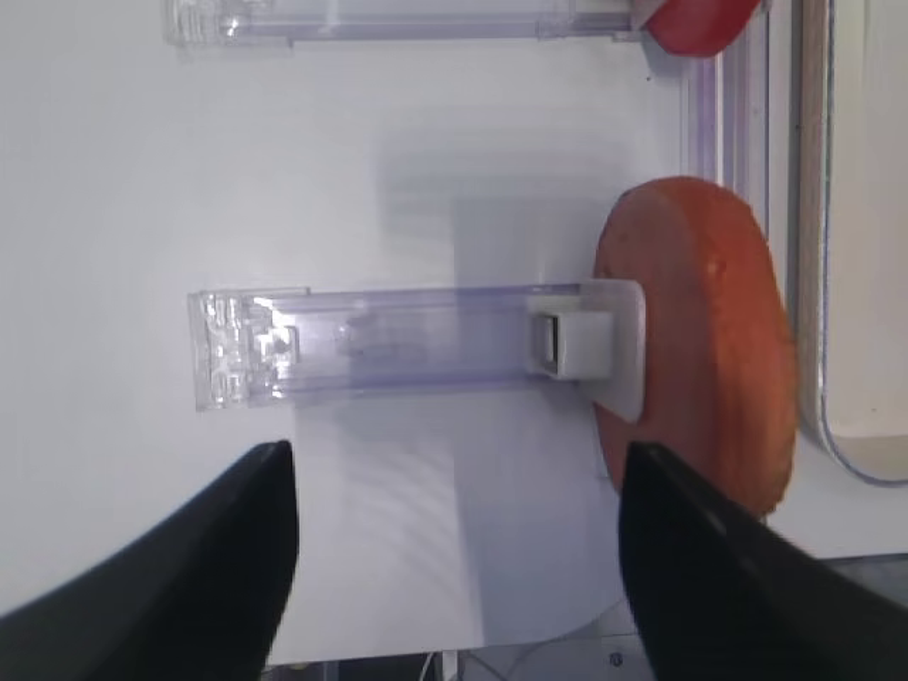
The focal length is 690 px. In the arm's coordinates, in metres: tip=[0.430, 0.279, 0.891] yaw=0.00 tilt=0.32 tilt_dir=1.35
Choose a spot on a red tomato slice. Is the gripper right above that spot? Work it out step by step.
Red tomato slice: at (688, 27)
Spot straight below the gripper: (431, 372)
Error right in the picture: about 0.069 m
Error up in the picture: about 0.099 m
Picture right, in the arm's axes = (cos(yaw), sin(yaw)) = (cos(0.00), sin(0.00)) = (1.000, 0.000)
Picture up, in the arm's axes = (-sin(yaw), cos(yaw)) = (0.000, 1.000)
Move = error right * picture right + error up * picture up = 0.069 * (1.000, 0.000) + 0.099 * (0.000, 1.000) = (0.069, 0.099) m
Target = tip + move = (0.430, 0.279) + (0.069, 0.099) = (0.499, 0.378) m
Distance to move = sqrt(0.069^2 + 0.099^2) = 0.121 m
Lined up (within 0.02 m)? 0.121 >= 0.02, so no
